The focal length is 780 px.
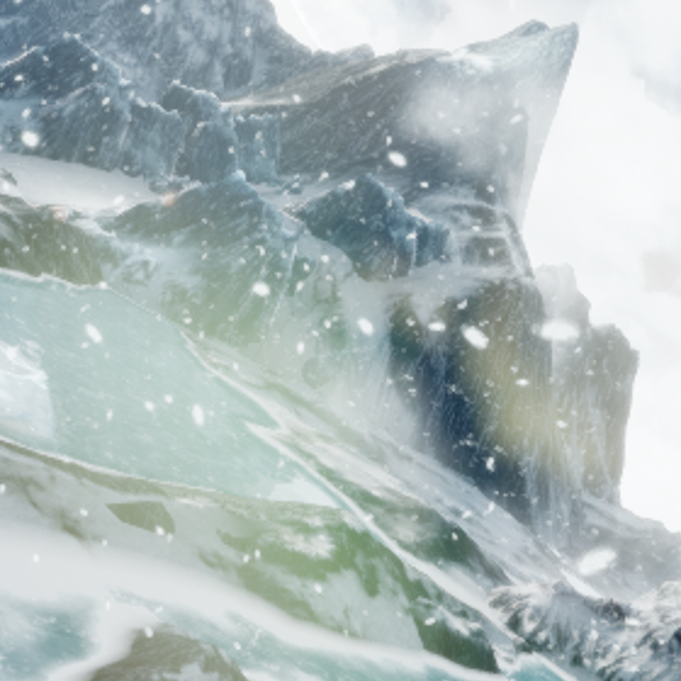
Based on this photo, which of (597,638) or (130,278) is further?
(130,278)

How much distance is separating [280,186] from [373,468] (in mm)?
31652

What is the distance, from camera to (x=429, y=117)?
57304 millimetres

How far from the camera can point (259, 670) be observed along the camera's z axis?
7728 mm

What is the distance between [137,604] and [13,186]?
30.0 m

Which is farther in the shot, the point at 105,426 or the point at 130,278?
the point at 130,278

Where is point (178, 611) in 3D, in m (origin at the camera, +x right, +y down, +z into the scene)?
(-1.58, 2.77, 7.97)

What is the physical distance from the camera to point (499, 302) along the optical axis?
39.7 meters

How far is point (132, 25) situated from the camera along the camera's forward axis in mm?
84462

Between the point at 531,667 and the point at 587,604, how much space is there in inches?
134

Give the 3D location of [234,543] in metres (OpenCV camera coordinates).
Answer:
(-1.23, 2.51, 9.59)

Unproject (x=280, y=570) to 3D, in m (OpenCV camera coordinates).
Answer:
(-0.68, 2.86, 9.58)

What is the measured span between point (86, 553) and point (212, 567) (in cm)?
161

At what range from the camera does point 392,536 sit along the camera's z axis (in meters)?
16.2

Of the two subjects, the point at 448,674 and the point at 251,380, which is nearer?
the point at 448,674

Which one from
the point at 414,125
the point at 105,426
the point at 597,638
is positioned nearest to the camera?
the point at 105,426

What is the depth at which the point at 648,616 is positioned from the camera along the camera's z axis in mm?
15994

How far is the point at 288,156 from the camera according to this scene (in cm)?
5276

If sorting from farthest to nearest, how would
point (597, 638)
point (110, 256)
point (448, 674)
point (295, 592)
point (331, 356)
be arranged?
point (331, 356)
point (110, 256)
point (597, 638)
point (448, 674)
point (295, 592)

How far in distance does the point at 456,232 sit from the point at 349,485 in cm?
3030

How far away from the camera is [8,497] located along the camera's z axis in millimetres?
7748

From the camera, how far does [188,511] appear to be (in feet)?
32.2

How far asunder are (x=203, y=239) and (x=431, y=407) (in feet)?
39.8
